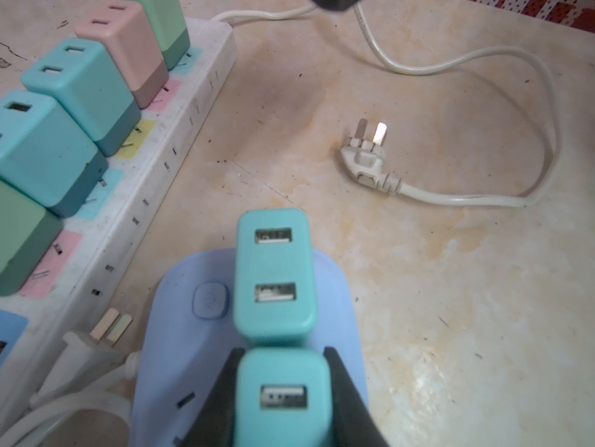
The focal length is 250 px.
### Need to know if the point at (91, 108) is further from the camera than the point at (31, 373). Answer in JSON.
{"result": true}

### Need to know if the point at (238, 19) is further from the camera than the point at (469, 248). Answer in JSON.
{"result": true}

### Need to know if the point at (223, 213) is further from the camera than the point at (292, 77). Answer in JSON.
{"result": false}

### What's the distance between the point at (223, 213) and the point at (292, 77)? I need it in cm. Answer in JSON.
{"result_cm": 15.2}

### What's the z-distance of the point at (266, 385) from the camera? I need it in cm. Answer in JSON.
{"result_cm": 6.8}

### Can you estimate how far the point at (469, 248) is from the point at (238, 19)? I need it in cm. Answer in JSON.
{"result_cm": 32.1}

